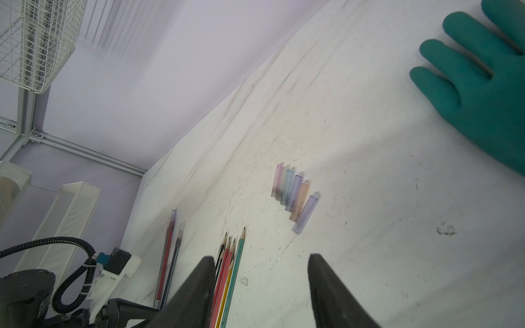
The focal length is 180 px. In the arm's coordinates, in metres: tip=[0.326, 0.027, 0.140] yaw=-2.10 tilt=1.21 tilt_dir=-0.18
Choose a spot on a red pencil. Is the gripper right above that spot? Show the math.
Red pencil: at (221, 285)
Going straight down, the gripper lands at: (350, 280)
Offset right in the image ~ -0.186 m
Offset up in the image ~ 0.000 m
Image right, in the arm's axes = (cos(yaw), sin(yaw)) = (cos(-2.10), sin(-2.10)) = (-0.505, -0.863)
Image up, in the arm's axes = (-sin(yaw), cos(yaw)) = (0.863, -0.505)
Move = offset right * image right + offset up * image up = -0.186 * (-0.505, -0.863) + 0.000 * (0.863, -0.505) = (0.094, 0.161) m
Target = tip + move = (0.326, 0.027) + (0.094, 0.161) = (0.420, 0.188) m
Distance to move = sqrt(0.094**2 + 0.161**2) = 0.186 m
Lined up (within 0.02 m)? 0.186 >= 0.02, so no
